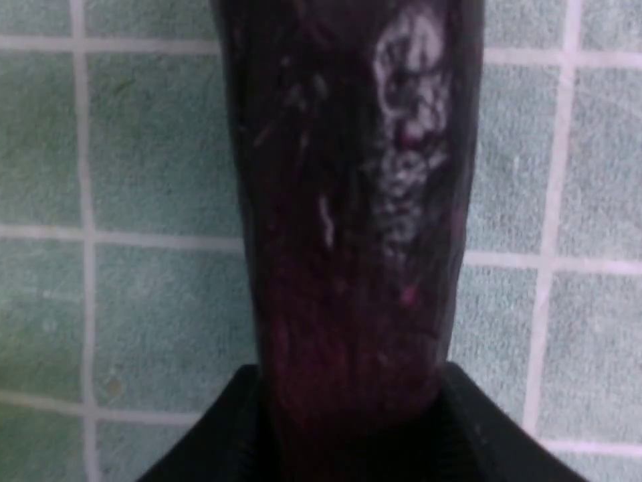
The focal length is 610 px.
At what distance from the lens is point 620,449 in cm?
13.2

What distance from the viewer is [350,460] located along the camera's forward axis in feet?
0.294

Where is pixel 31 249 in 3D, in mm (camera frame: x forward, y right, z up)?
(136, -64, -2)

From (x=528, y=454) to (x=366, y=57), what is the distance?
55 millimetres

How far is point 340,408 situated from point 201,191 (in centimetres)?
6.2

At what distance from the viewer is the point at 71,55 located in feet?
0.416

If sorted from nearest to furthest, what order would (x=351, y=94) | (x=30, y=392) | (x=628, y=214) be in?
(x=351, y=94), (x=628, y=214), (x=30, y=392)

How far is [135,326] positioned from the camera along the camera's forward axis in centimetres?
13.8

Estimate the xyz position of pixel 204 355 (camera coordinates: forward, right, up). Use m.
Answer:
(0.138, -0.026, -0.026)

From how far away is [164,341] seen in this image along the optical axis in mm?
138

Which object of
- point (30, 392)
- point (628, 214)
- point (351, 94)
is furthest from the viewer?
point (30, 392)

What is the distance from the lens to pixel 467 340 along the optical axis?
13.1cm

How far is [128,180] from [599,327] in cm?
10.5

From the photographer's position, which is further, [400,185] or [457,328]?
[457,328]

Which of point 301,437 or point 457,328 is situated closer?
point 301,437

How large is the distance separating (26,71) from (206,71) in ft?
0.125

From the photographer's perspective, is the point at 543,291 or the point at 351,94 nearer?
the point at 351,94

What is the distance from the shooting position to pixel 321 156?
0.246ft

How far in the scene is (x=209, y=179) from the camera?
0.130 m

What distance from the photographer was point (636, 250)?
0.123 m

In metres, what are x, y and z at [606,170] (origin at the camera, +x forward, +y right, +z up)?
(0.121, 0.057, 0.014)

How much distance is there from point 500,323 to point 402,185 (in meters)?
0.065
